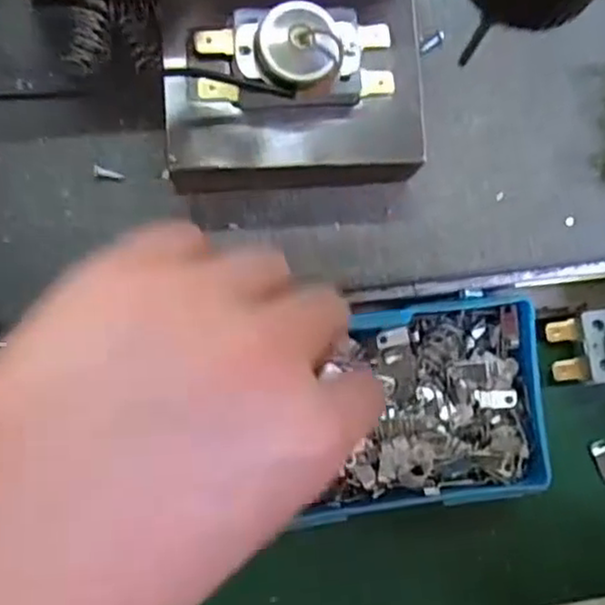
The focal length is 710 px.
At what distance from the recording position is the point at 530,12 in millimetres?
151

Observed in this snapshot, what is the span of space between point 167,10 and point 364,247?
10.0 cm

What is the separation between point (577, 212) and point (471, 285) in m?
0.046

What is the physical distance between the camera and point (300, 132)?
22.3 cm

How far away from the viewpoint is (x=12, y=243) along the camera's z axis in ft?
0.775

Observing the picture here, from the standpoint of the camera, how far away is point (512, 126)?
9.98 inches

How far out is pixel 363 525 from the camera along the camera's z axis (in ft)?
0.941

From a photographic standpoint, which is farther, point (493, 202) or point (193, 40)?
point (493, 202)

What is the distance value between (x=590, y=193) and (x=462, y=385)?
8.4cm

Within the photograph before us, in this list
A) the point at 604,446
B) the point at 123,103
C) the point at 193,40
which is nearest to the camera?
the point at 193,40

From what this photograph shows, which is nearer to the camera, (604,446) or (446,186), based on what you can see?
(446,186)

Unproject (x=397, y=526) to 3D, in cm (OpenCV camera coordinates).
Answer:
(3.8, 9.0, 28.9)

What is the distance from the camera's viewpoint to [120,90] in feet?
0.792

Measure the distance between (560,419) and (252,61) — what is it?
0.598 feet

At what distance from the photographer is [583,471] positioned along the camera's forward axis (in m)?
0.283

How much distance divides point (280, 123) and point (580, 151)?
11.2 cm

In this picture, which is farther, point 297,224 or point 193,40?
point 297,224

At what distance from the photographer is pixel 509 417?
0.854ft

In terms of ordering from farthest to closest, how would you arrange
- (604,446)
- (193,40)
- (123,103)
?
(604,446)
(123,103)
(193,40)

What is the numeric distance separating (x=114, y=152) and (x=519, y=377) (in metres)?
0.166

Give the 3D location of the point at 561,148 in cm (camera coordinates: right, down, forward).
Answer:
(9.4, -5.6, 25.4)

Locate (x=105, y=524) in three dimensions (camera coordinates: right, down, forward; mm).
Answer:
(-40, 45, 146)

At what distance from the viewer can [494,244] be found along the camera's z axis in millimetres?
250
